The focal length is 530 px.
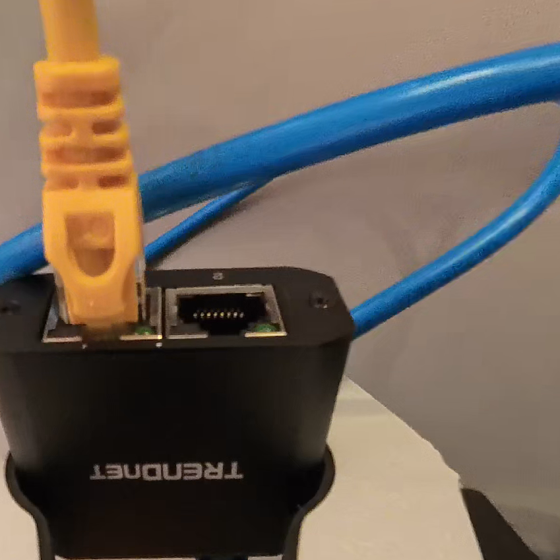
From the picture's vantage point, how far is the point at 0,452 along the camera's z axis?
0.083m

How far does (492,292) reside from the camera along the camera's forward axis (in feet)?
0.684

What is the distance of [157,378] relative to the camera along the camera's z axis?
75mm

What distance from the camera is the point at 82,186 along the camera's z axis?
6.6cm

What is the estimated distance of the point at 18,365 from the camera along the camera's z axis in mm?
70

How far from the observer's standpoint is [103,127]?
68mm

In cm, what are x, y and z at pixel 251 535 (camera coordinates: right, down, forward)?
(-0.5, 4.8, 9.1)

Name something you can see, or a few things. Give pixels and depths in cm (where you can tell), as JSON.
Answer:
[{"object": "small black switch", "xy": [163, 398], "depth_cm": 7.6}, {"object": "blue cord", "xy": [427, 111]}, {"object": "yellow ethernet cord", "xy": [82, 185]}]

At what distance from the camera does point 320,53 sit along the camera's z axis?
9.78 inches

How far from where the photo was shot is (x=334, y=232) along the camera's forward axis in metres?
0.223
